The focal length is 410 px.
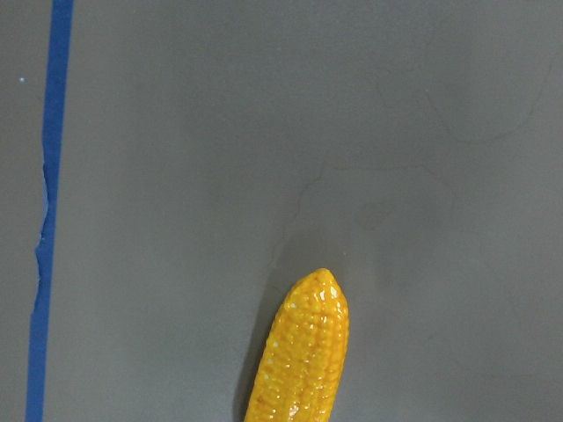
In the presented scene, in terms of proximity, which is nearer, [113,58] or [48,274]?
[113,58]

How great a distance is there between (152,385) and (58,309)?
2.65 inches

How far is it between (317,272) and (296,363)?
0.140 feet

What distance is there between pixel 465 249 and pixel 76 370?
8.90 inches

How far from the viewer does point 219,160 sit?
0.20 m

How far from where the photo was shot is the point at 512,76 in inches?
7.75

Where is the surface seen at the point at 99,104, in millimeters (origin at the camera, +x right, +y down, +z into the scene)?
(-90, -52, 200)

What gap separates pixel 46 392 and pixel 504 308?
26.3 cm

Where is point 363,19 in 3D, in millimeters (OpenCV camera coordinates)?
(39, -90, 192)

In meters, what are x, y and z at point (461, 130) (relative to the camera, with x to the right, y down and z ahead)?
(0.089, -0.039, 0.202)

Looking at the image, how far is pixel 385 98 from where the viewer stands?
0.653 ft

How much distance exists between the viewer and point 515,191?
0.21 meters

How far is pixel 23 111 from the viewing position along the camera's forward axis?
201mm

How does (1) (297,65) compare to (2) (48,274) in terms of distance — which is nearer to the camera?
(1) (297,65)

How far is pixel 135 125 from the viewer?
202 mm

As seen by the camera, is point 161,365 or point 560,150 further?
point 161,365

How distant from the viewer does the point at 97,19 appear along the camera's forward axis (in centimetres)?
19.2

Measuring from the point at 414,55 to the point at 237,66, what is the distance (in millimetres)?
85

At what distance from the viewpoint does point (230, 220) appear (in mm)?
212

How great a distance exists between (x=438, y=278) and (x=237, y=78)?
0.15 m

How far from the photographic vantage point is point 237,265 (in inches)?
8.52
